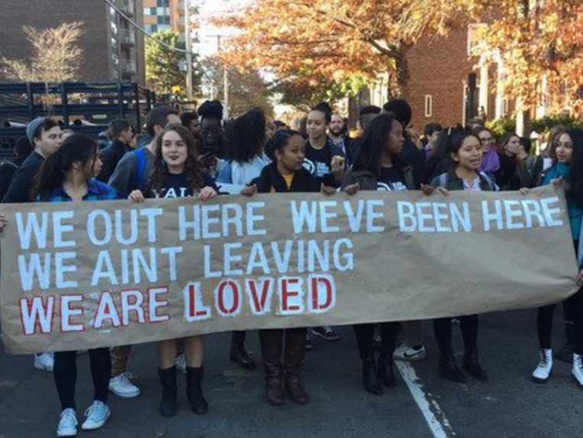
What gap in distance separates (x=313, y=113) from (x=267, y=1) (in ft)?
40.9

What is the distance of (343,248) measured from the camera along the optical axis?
4636 millimetres

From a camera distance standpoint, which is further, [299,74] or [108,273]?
[299,74]

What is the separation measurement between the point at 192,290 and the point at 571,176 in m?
2.74

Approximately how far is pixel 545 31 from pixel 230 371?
932 cm

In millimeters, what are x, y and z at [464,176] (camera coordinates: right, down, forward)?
(1265, -309, 5039)

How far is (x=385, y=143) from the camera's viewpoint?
4.80m

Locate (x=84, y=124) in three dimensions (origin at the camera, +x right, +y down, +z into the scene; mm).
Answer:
(-3753, -1710, 12542)

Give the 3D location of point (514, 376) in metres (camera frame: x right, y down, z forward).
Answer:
(1.66, 1.17, 5.12)

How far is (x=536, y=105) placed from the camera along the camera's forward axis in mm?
13729

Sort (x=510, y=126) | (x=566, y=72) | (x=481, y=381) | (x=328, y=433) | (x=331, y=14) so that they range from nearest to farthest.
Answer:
(x=328, y=433) → (x=481, y=381) → (x=566, y=72) → (x=331, y=14) → (x=510, y=126)

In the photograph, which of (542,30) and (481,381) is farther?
(542,30)

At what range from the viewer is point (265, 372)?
187 inches

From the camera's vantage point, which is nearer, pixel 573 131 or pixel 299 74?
pixel 573 131

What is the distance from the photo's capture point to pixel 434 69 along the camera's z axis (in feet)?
112

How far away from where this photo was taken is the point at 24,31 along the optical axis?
6244cm

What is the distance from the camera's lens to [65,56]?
4729 cm

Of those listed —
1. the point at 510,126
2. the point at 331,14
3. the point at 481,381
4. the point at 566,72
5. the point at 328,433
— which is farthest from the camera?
the point at 510,126

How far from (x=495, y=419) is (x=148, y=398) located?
2.32 m

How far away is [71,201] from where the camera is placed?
431 cm

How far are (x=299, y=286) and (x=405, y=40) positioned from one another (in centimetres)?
1393

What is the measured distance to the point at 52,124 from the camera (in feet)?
17.4

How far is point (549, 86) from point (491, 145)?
7.24 metres
